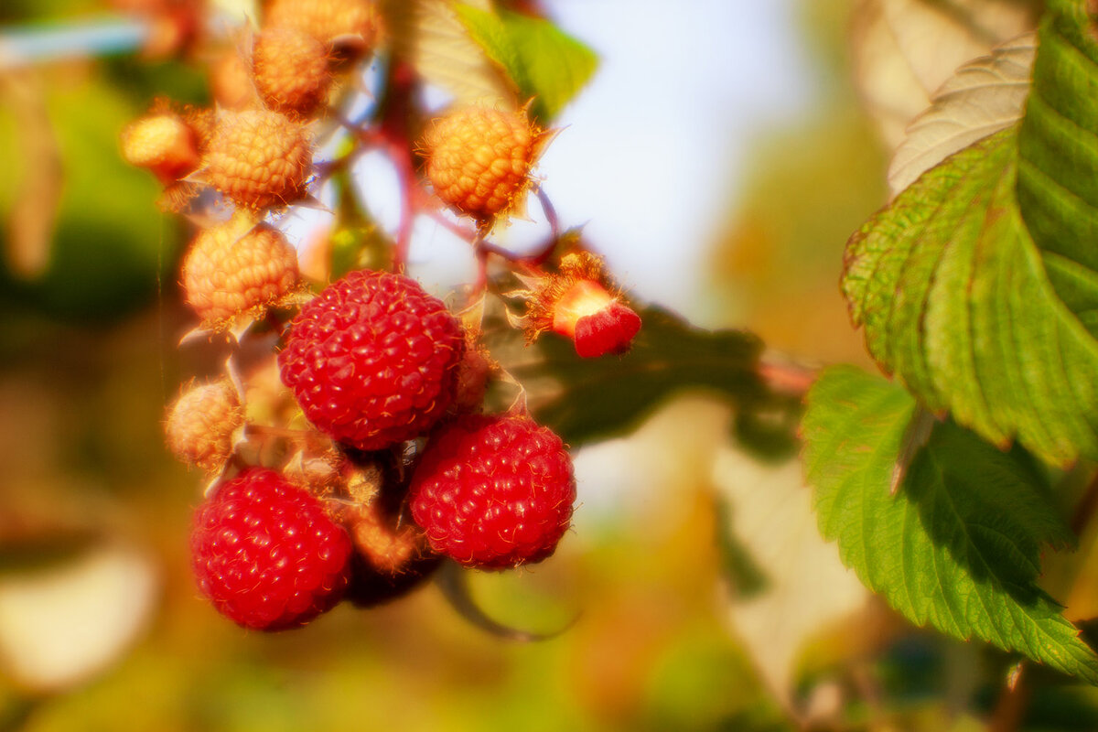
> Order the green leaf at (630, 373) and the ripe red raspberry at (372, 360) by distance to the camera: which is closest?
the ripe red raspberry
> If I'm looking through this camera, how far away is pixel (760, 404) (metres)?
0.156 m
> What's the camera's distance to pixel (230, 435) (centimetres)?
11.7 cm
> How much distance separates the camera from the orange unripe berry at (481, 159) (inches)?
4.5 in
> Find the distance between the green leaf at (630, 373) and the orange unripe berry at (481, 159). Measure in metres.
0.045 m
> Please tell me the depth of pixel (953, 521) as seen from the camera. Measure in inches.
4.5 in
